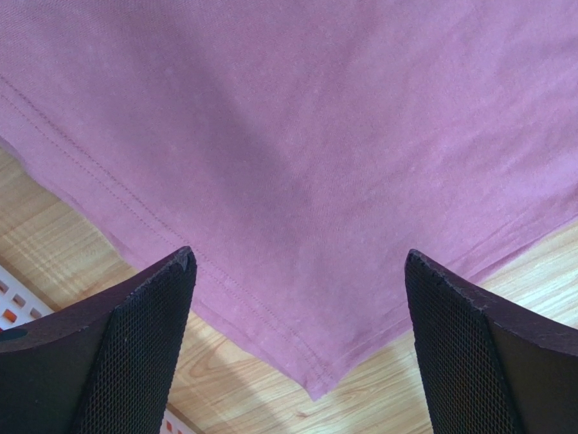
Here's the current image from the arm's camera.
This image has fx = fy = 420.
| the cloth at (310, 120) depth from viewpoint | 20.3 centimeters. |
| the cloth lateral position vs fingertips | Right 0.5 centimeters. |
